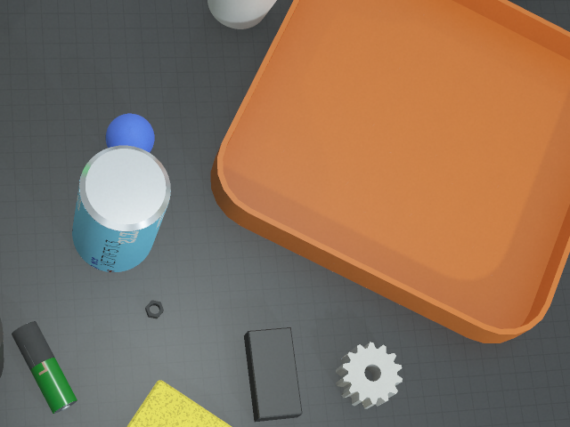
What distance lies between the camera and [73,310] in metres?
0.970

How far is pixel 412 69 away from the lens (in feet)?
3.600

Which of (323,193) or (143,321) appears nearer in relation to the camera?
(143,321)

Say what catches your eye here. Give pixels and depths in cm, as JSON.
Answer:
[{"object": "battery", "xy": [44, 366], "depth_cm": 93.1}, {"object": "block", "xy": [272, 374], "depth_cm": 96.7}]

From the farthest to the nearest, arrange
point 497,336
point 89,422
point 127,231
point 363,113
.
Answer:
point 363,113 > point 497,336 > point 89,422 > point 127,231

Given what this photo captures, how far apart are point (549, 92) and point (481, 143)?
0.089 m

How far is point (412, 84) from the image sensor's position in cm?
109.3

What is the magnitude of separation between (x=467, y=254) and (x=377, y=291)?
0.090m

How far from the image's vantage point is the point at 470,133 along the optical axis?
3.575 ft

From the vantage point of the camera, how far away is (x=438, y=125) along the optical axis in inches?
42.73

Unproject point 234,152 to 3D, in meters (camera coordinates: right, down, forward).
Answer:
(-0.043, -0.052, 1.037)

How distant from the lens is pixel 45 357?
3.065 feet

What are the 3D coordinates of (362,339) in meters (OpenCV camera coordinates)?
(0.064, 0.104, 1.013)

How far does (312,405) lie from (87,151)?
278 millimetres

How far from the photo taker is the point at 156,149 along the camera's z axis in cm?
102.6

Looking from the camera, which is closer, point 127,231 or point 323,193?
point 127,231

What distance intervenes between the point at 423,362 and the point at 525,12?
1.093 feet

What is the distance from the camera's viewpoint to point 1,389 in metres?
0.940
